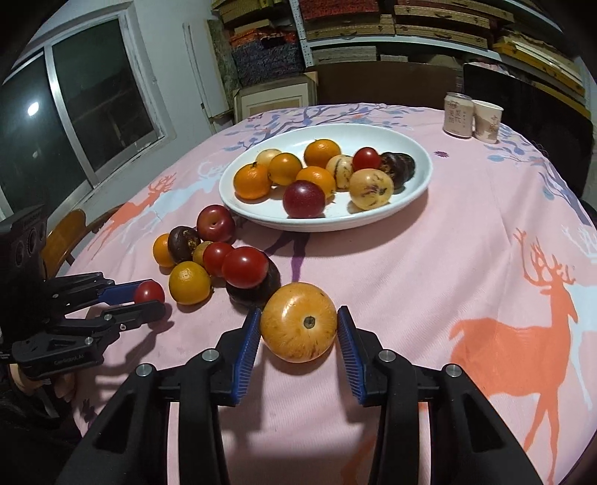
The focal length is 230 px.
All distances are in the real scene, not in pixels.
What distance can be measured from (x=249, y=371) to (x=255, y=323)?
0.026 meters

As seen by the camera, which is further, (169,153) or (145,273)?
(169,153)

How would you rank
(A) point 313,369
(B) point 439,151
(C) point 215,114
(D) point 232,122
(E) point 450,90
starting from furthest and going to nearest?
(D) point 232,122 > (C) point 215,114 > (E) point 450,90 > (B) point 439,151 > (A) point 313,369

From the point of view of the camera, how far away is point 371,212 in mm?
167

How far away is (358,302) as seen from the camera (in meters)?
0.157

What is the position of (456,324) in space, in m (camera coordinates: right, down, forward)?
(0.097, 0.043, 0.113)

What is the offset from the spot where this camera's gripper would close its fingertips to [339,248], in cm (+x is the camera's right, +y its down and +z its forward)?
(3.3, -4.1, 6.8)

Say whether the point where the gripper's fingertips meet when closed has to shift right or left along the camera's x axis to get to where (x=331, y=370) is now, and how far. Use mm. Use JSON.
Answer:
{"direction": "right", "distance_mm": 18}

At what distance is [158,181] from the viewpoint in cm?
40.6

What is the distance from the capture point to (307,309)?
4.51 inches

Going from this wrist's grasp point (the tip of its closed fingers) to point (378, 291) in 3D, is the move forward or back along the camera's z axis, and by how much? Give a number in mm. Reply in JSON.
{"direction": "forward", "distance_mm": 30}

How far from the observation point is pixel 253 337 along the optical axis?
0.100m

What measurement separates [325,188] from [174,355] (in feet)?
0.668

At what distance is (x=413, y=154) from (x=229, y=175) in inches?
9.42

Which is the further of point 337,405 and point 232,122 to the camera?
point 232,122

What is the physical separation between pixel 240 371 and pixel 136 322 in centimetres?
11.5

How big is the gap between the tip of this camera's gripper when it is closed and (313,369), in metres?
0.035

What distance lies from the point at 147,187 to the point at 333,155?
39.5 centimetres

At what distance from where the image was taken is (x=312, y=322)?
113 mm

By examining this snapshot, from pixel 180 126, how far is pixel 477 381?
1673 millimetres

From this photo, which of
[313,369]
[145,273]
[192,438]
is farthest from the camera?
[145,273]

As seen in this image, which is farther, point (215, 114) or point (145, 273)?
point (215, 114)

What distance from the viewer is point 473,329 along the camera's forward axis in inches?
4.26

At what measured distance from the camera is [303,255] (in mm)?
200

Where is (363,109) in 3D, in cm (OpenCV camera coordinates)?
(16.8, -38.0, 50.1)

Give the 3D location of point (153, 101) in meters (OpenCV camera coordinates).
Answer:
(-0.915, -0.957, 0.975)

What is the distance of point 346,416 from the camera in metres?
0.103
